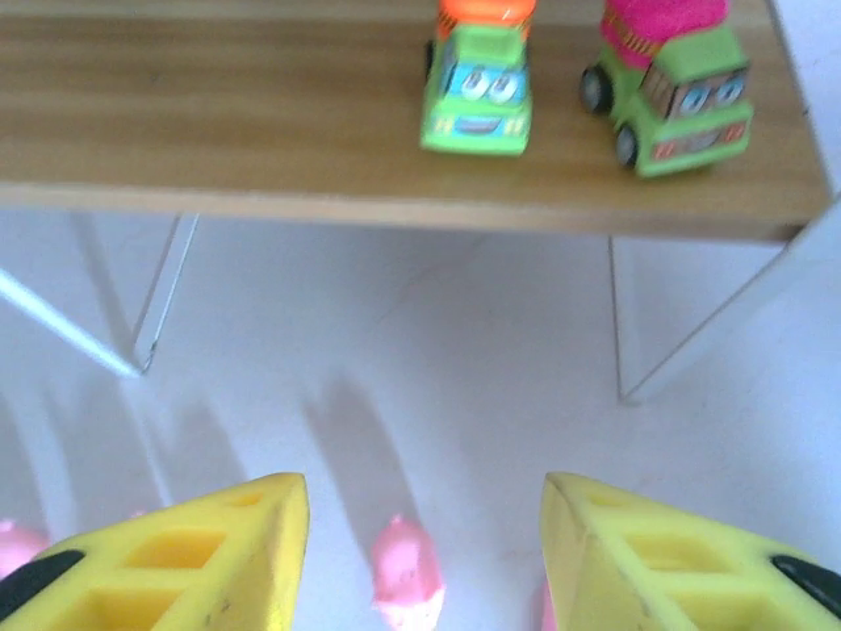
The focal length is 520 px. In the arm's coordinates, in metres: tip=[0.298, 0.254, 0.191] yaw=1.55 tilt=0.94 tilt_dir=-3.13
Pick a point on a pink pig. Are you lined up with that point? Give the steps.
Pink pig: at (409, 569)
Where the gripper would land if lowered straight down: (437, 548)
Gap right in the picture ≈ -0.012 m
Gap up in the picture ≈ -0.009 m
Picture right, in the arm's axes = (cos(yaw), sin(yaw)) = (cos(1.55), sin(1.55)) = (0.021, 1.000)
Picture up, in the arm's axes = (-sin(yaw), cos(yaw)) = (-1.000, 0.021)
Move = gap right * picture right + gap up * picture up = -0.012 * (0.021, 1.000) + (-0.009) * (-1.000, 0.021) = (0.009, -0.012) m
New position = tip + move = (0.298, 0.254) + (0.009, -0.012) = (0.307, 0.242) m
Distance to move = sqrt(0.009^2 + (-0.012)^2) = 0.015 m
Lined up (within 0.02 m)? 0.015 < 0.02, so yes
